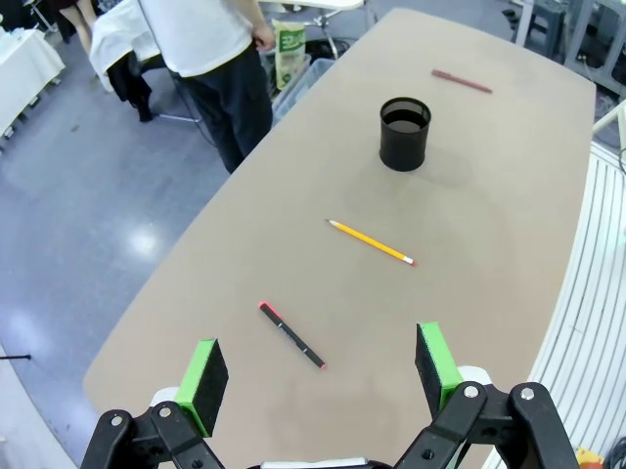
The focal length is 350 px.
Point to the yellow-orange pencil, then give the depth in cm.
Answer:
[371, 242], 54.6 cm

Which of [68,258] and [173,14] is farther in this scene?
[68,258]

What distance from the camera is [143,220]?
1824 mm

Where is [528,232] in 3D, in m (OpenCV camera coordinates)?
(0.355, -0.016, 0.517)

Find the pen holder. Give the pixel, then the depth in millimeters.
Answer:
(403, 133), 515 millimeters

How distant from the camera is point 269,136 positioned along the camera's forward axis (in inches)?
26.61

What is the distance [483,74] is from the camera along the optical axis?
685 millimetres

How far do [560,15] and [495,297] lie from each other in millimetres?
2453

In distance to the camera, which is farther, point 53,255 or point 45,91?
point 45,91

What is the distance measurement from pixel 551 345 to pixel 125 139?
256.2 cm

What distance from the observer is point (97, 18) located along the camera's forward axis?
2047 millimetres

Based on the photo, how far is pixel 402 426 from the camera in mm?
426

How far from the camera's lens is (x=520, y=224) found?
525 mm

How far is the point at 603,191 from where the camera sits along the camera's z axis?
2.172ft

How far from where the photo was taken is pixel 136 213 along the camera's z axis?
185.3cm

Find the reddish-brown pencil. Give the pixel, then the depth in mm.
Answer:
[462,80], 679 mm

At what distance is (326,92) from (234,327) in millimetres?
510

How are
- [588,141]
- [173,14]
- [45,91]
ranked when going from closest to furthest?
[588,141] → [173,14] → [45,91]

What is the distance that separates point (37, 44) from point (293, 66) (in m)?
2.937

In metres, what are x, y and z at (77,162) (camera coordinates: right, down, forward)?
(-1.753, -0.587, 2.172)
